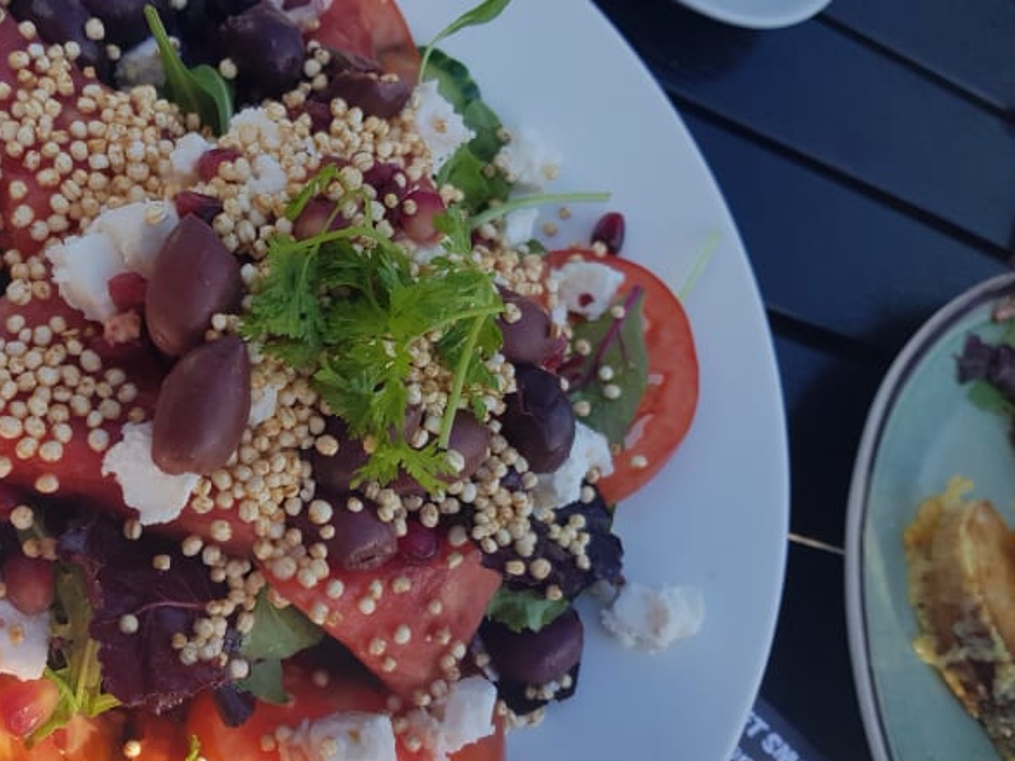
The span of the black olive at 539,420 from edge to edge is 0.018 meters.
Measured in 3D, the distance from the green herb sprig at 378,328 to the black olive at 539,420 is 0.054 meters.
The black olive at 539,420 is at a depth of 0.360 meters.
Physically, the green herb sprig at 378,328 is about 0.068 meters in length.
